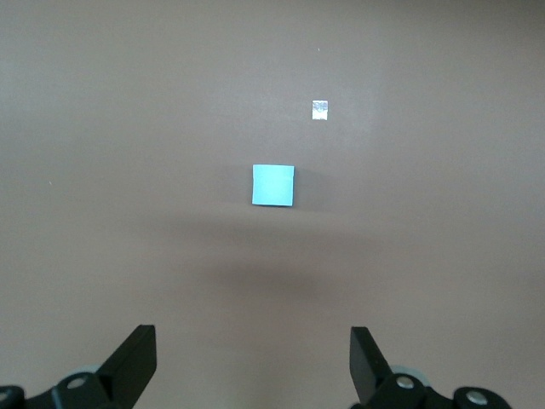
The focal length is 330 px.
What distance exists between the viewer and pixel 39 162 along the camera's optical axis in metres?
0.57

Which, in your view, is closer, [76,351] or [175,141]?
[175,141]

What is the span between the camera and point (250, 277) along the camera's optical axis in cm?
59.0

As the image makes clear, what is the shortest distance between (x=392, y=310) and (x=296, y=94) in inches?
16.22

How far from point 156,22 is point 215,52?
0.10 m

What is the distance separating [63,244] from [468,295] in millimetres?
732

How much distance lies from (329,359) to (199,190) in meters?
0.39

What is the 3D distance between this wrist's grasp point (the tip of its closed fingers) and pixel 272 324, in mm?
466

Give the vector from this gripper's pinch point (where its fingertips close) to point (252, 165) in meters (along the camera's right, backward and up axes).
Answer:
(-0.028, -0.392, 0.134)

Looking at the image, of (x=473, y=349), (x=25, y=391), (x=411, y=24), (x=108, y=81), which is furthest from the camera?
(x=25, y=391)

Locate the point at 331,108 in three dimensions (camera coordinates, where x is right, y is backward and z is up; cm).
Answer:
(9.1, -53.3, 16.1)

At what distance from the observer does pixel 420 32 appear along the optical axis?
508 millimetres

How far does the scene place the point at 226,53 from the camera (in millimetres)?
525

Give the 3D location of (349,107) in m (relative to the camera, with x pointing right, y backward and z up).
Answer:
(0.120, -0.532, 0.162)

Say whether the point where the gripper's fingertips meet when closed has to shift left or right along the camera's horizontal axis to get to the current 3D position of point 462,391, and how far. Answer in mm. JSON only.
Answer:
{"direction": "right", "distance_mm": 68}

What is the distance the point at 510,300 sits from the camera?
0.58 m

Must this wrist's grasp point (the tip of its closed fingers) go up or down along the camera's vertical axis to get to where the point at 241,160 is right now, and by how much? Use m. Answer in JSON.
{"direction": "up", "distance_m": 0.142}

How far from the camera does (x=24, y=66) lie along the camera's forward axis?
540 mm

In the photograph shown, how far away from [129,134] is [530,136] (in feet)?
2.16

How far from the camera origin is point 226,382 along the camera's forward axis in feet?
2.07

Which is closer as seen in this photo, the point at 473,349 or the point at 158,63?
the point at 158,63

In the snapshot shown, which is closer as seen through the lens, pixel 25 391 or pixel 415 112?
pixel 415 112

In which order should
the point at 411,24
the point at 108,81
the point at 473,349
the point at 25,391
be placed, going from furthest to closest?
the point at 25,391
the point at 473,349
the point at 108,81
the point at 411,24

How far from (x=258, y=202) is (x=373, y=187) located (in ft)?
0.64

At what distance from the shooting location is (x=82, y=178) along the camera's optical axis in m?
0.57

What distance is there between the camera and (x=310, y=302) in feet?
1.95

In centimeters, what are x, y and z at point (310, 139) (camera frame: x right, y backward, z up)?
(5.8, -54.3, 11.3)
